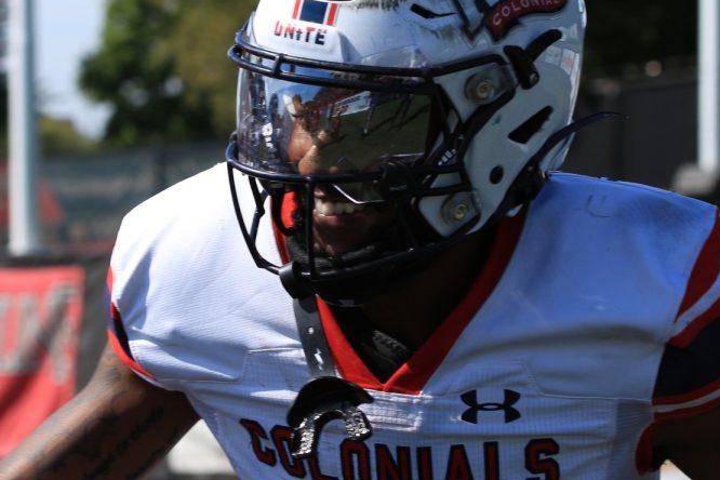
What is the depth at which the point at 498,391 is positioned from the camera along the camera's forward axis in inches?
86.1

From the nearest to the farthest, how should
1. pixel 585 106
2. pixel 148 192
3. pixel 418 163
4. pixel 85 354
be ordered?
pixel 418 163
pixel 85 354
pixel 148 192
pixel 585 106

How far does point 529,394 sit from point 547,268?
0.18m

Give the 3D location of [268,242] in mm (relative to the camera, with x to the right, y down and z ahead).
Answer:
(-134, 4, 2351)

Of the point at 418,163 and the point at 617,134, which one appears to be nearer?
the point at 418,163

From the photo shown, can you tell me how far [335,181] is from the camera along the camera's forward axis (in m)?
2.12

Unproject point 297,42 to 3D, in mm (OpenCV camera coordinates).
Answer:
(-84, -268, 2170)

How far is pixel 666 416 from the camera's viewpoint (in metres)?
2.17

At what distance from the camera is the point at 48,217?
723 inches

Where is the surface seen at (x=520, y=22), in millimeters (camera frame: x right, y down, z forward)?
(224, -304, 2247)

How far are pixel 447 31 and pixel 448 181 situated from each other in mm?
203

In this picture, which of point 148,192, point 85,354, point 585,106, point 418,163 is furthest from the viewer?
point 585,106

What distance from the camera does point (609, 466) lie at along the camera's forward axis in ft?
7.22

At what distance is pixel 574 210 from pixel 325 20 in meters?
0.45

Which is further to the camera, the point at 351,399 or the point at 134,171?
the point at 134,171

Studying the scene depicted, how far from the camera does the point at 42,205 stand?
1855 cm

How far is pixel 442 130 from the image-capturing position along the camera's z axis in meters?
2.20

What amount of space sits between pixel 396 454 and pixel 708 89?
27.8ft

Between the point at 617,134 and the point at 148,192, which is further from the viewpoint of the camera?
the point at 617,134

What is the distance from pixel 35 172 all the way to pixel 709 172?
549 centimetres

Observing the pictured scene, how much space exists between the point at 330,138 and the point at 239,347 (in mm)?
359

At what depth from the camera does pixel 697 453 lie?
7.23 ft

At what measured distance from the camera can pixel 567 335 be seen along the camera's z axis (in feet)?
7.14
